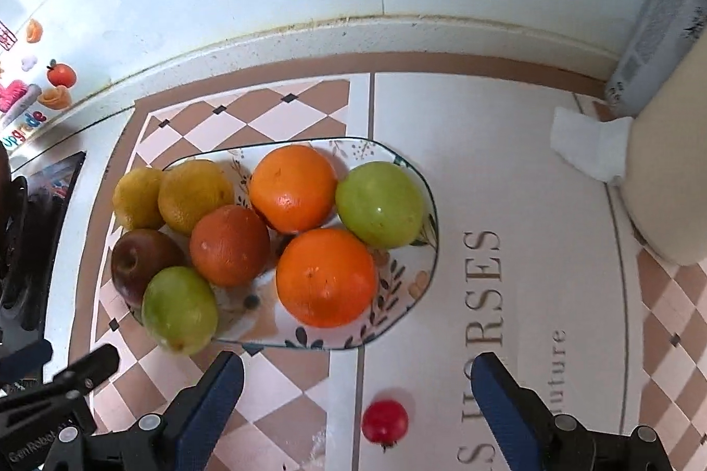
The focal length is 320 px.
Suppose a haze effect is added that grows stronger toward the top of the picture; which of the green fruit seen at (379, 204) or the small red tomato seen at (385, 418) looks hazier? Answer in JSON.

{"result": "the green fruit"}

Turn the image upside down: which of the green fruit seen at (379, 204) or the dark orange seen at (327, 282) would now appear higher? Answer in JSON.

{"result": "the dark orange"}

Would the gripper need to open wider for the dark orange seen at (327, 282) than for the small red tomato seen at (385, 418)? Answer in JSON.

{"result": "yes"}

